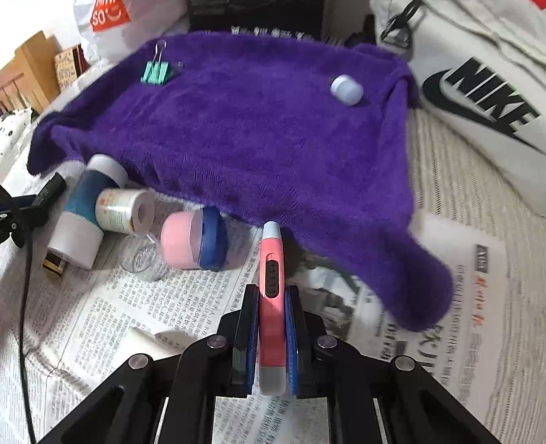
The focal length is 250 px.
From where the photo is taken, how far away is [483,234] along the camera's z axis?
143mm

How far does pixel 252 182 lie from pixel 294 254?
4.9 centimetres

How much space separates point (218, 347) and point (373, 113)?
0.222 metres

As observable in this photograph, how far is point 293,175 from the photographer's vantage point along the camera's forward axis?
16.9cm

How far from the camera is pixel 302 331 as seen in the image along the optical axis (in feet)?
0.261

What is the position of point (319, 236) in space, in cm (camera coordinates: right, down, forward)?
(2.5, 0.7, 13.0)

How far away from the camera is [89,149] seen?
161mm

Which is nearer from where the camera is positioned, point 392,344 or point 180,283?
point 392,344

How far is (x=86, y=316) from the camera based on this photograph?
122 mm

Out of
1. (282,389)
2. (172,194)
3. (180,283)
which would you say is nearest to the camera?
(282,389)

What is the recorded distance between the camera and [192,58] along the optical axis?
26.6cm

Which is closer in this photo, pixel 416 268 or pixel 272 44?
pixel 416 268

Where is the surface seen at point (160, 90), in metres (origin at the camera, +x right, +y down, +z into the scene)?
(-0.127, -0.150, 0.236)

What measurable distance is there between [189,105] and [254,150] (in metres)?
0.097

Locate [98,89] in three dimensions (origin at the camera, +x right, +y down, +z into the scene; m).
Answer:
(-0.208, -0.161, 0.217)

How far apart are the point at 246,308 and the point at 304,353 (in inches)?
1.28

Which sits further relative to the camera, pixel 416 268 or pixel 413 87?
pixel 413 87

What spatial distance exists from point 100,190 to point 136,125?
4.04 inches

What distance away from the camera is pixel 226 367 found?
0.225 ft

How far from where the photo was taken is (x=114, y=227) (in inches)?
5.31

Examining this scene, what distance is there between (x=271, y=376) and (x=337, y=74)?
27.0 centimetres

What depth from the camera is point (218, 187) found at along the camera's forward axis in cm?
13.5

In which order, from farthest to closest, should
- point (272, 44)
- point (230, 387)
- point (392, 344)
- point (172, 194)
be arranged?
point (272, 44)
point (172, 194)
point (392, 344)
point (230, 387)
